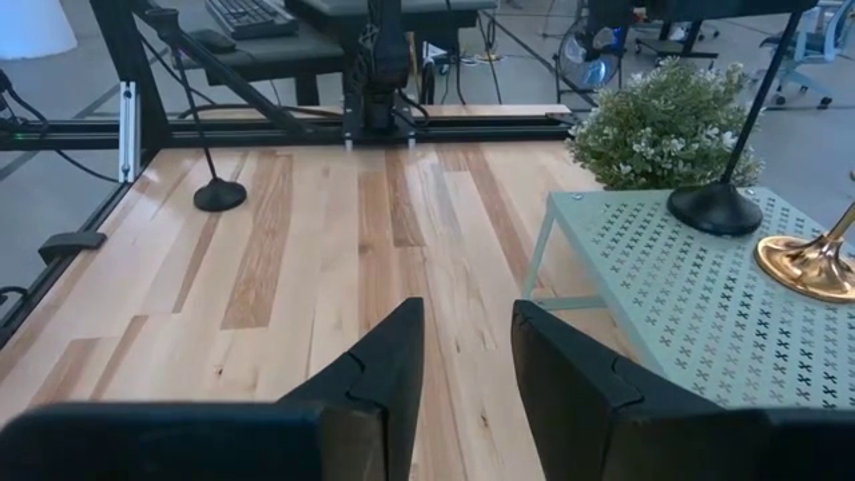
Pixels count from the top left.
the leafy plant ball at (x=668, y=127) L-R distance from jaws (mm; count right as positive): 225
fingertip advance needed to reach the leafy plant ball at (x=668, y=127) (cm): 34.1
